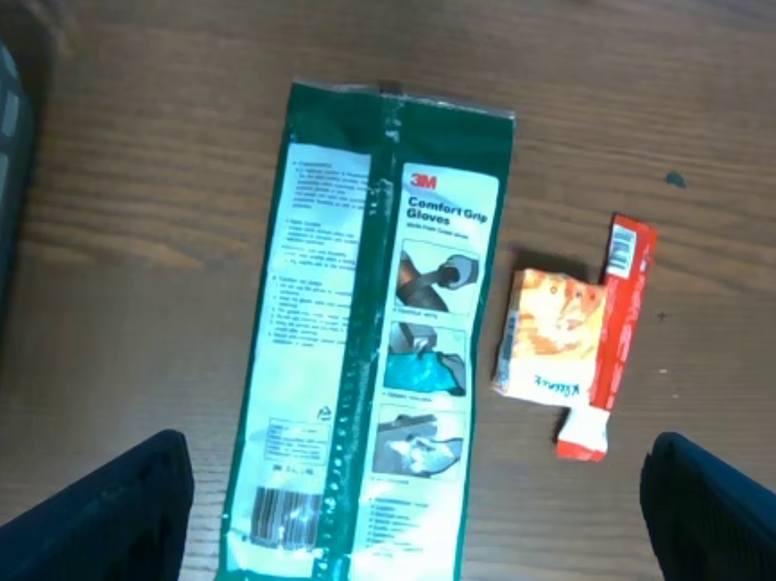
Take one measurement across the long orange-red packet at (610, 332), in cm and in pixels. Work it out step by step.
Physical size ≈ 15.6 cm
Edge pixels: (578, 460), (638, 222)
Size in the image = √((638 - 578)² + (460 - 222)²) = 245 px
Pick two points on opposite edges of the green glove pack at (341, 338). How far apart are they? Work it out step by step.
Physical size ≈ 12.8 cm
Edge pixels: (254, 328), (475, 355)
Size in the image = √((475 - 254)² + (355 - 328)²) = 223 px
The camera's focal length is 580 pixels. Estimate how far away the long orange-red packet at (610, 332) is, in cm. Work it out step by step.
Depth = focal length · physical size / size in the image = 580 · 15.6 / 245 = 36.9 cm
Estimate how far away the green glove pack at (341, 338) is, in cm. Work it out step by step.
Depth = focal length · physical size / size in the image = 580 · 12.8 / 223 = 33.3 cm
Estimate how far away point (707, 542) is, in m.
0.077
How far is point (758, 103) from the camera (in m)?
0.407
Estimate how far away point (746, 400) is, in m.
0.382
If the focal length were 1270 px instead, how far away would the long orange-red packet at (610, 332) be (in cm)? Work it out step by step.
Depth = focal length · physical size / size in the image = 1270 · 15.6 / 245 = 80.9 cm
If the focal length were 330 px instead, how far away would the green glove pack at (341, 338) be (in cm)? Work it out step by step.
Depth = focal length · physical size / size in the image = 330 · 12.8 / 223 = 18.9 cm
